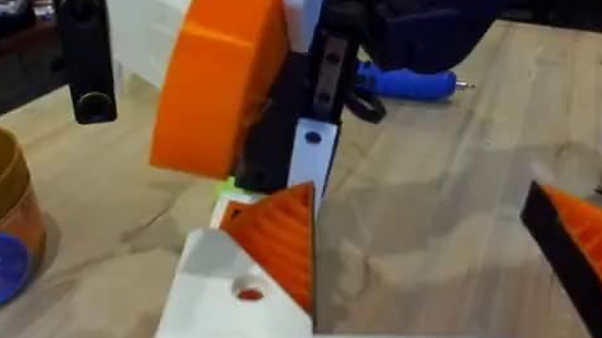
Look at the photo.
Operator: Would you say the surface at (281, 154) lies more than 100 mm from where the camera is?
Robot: yes
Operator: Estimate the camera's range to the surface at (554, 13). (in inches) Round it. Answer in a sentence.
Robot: The z-distance from the camera to the surface at (554, 13) is 65 in.
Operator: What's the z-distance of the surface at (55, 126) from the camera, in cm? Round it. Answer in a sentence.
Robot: In this image, the depth of the surface at (55, 126) is roughly 57 cm.
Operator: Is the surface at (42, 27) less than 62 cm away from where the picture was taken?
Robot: no
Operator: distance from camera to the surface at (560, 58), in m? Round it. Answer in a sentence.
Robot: The depth of the surface at (560, 58) is 0.72 m.
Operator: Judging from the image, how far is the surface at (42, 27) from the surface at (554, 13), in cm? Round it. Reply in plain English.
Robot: Straight-line distance, the surface at (42, 27) to the surface at (554, 13): 163 cm.
